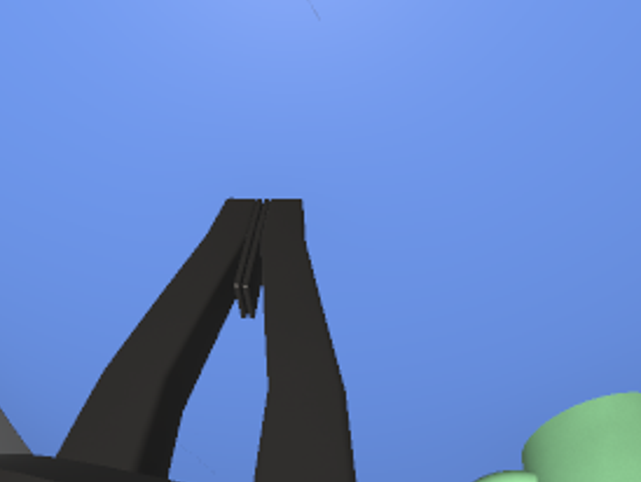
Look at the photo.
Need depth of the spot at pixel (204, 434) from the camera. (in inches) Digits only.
8.5
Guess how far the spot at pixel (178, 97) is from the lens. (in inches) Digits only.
5.0
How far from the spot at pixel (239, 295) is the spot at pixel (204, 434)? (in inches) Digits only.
5.3
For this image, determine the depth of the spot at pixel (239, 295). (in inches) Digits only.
4.5
